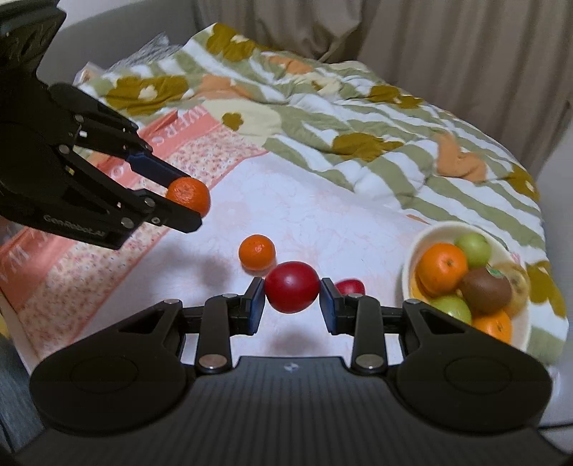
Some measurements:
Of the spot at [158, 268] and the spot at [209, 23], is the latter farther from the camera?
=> Yes.
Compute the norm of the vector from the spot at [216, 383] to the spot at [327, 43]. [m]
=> 1.407m.
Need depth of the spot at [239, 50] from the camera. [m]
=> 0.906m.
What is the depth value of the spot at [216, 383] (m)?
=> 0.048m.
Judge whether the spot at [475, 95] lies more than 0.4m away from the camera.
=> Yes.
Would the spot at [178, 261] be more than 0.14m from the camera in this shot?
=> Yes.
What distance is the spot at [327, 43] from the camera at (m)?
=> 1.103m.
